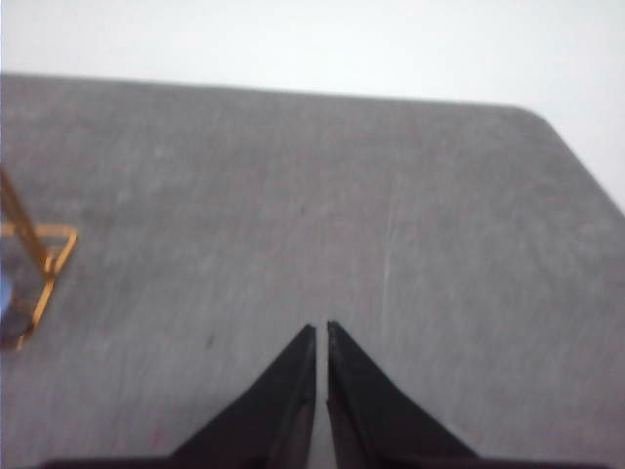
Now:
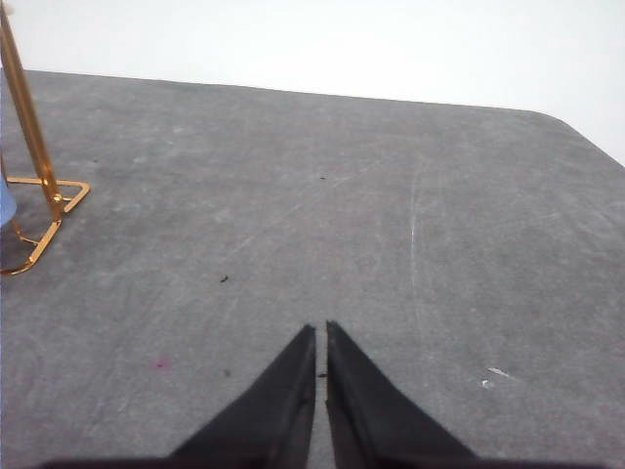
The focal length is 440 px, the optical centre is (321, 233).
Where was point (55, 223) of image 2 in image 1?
[48, 283]
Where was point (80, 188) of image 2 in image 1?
[67, 237]
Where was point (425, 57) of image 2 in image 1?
[408, 56]
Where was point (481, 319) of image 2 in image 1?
[442, 375]
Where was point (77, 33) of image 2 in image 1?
[50, 35]
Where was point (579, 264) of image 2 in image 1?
[537, 306]
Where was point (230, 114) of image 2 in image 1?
[212, 127]
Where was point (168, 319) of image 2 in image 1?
[160, 392]
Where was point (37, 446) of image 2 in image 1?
out of view
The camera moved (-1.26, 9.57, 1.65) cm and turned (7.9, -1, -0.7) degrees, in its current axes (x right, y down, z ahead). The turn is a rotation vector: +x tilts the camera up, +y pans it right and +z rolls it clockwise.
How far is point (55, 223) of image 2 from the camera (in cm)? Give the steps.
In image 1: (48, 283)
Lens distortion: small
With the camera's turn undone = (48, 283) rotated by (-7.9, 1, 0.7) degrees = (51, 342)
Parallax in y = 342 - 223 = 119 px
Pixels from centre = 342 - 233 = 109 px
Depth = (focal length * move down - pixels from centre * move ahead) / parallax = (440 * 9.57 - 109 * 1.65) / 119 = (4210.8 - 179.85) / 119 = 4030.95 / 119 = 33.9 cm
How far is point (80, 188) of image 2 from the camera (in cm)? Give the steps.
In image 1: (67, 237)
Lens distortion: small
With the camera's turn undone = (67, 237) rotated by (-7.9, 1, 0.7) degrees = (74, 295)
Parallax in y = 295 - 188 = 107 px
Pixels from centre = 295 - 233 = 62 px
Depth = (focal length * move down - pixels from centre * move ahead) / parallax = (440 * 9.57 - 62 * 1.65) / 107 = (4210.8 - 102.3) / 107 = 4108.5 / 107 = 38.4 cm
